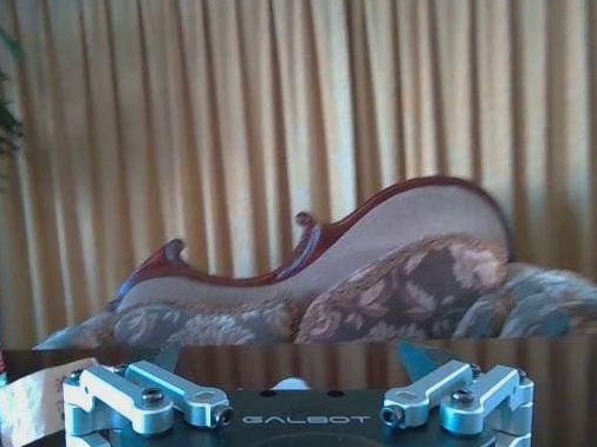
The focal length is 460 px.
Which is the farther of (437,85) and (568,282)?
(437,85)

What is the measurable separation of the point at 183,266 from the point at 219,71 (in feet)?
3.598

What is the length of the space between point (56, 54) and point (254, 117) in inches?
46.12

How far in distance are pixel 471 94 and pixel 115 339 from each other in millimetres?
2025

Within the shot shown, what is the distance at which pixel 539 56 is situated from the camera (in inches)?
93.04

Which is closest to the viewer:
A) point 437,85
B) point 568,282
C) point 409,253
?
point 568,282

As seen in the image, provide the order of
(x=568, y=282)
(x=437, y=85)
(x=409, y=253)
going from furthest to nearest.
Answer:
(x=437, y=85) → (x=409, y=253) → (x=568, y=282)

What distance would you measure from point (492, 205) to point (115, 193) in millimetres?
1909

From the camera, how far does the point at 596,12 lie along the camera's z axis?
233.6 centimetres

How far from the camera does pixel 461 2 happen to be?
93.64 inches

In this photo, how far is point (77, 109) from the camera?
2516 millimetres

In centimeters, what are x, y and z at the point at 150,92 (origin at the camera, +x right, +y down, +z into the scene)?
(-80.0, -70.7, 248.4)

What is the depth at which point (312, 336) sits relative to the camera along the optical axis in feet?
5.343

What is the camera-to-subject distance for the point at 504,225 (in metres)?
1.841

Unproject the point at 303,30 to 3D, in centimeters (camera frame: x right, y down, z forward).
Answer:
(2.1, -98.2, 239.8)

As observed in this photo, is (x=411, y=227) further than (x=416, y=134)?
No

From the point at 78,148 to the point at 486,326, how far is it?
7.431 feet

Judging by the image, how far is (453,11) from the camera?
2.382 metres

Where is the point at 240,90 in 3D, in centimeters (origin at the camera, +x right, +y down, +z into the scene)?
(-30.6, -69.7, 244.6)

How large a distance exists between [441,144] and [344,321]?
4.064ft

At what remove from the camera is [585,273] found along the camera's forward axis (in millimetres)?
2374

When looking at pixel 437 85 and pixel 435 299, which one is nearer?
pixel 435 299

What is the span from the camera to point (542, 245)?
94.97 inches
